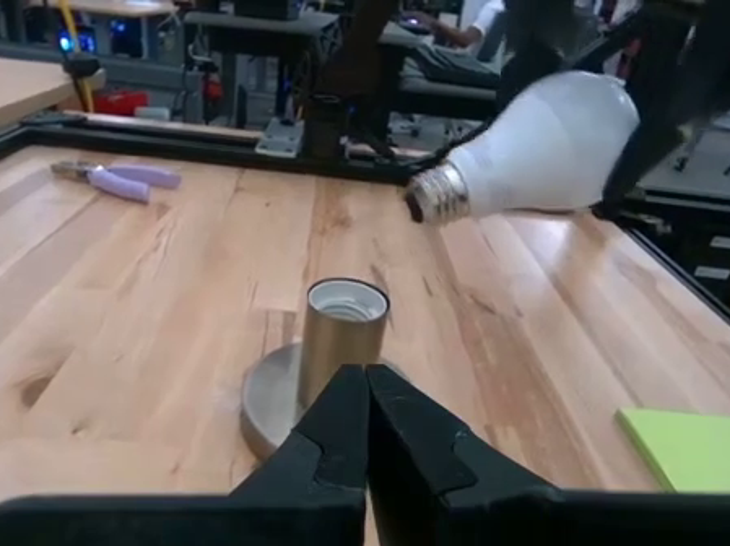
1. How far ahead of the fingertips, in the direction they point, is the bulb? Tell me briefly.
Estimated 126 mm.
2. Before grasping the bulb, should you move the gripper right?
Yes
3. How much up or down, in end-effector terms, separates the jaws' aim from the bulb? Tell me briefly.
You need 34 mm up.
